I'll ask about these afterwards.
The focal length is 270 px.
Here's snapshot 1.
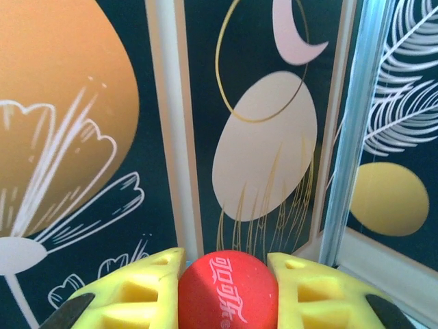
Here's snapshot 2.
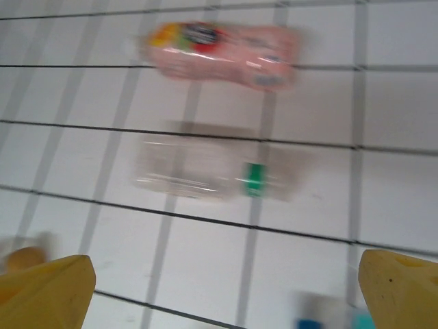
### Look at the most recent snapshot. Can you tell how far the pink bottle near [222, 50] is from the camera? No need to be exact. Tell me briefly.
Estimated at 30 centimetres.

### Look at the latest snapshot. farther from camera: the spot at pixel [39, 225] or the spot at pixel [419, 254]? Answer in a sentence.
The spot at pixel [39, 225] is deeper.

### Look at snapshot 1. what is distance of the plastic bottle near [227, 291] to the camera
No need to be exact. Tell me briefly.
About 7 centimetres.

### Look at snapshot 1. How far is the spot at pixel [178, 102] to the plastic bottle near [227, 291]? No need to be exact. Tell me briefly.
About 26 centimetres.

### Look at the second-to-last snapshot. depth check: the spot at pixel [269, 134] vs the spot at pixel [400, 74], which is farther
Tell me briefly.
Probably the spot at pixel [400, 74].

